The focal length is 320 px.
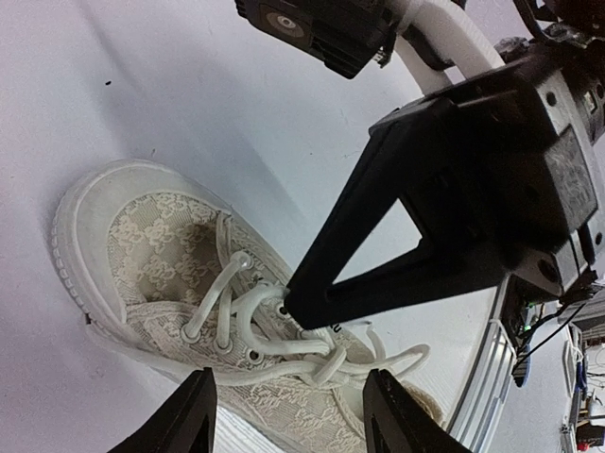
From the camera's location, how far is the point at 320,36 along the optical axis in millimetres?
95

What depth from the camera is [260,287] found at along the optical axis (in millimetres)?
153

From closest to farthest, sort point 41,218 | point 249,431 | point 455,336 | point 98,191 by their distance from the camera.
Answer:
point 98,191 → point 41,218 → point 249,431 → point 455,336

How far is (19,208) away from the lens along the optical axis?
139 mm

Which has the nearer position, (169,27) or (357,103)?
(169,27)

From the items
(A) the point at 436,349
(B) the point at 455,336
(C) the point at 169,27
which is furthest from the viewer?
(B) the point at 455,336

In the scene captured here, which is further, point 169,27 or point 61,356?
point 169,27

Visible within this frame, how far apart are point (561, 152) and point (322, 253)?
76 millimetres

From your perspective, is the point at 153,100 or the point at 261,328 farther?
the point at 153,100

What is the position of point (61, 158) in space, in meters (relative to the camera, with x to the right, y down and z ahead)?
(-0.144, -0.039, 0.162)

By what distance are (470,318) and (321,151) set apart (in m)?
0.27

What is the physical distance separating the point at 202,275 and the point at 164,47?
0.637 feet

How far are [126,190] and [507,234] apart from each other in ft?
0.50

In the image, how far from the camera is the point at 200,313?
13.0cm

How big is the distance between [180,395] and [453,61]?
134mm

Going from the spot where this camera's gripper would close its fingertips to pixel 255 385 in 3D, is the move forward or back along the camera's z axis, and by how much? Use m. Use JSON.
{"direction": "forward", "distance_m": 0.037}

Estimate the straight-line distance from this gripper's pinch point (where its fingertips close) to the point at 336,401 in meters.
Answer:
0.06

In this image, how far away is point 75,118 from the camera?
172mm

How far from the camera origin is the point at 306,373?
139mm

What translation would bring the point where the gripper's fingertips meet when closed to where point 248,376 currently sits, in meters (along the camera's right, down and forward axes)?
(-0.021, 0.018, 0.037)

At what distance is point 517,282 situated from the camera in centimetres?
41.2

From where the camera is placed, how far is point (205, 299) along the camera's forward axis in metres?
0.13

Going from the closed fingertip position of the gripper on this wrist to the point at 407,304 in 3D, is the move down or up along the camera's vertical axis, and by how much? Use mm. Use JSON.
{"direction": "up", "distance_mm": 23}

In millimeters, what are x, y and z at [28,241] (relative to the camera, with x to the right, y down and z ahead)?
(-149, 12, 138)

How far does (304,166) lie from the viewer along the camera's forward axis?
10.52 inches

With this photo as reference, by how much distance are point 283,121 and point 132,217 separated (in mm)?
174

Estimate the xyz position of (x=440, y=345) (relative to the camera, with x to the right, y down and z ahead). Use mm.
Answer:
(152, 131, 295)
